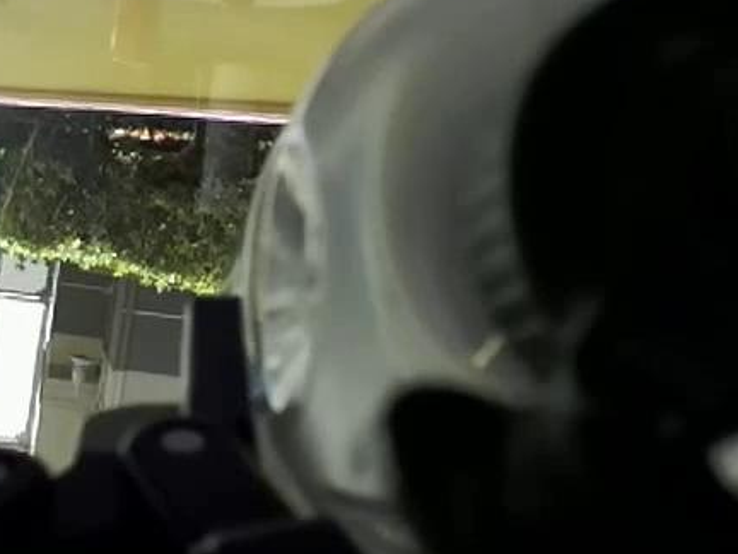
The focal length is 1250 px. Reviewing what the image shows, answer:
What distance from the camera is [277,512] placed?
0.348 ft

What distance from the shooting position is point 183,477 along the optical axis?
0.378 ft

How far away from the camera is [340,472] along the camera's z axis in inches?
5.98

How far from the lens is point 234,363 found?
0.141 m

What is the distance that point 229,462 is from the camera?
11.9 centimetres
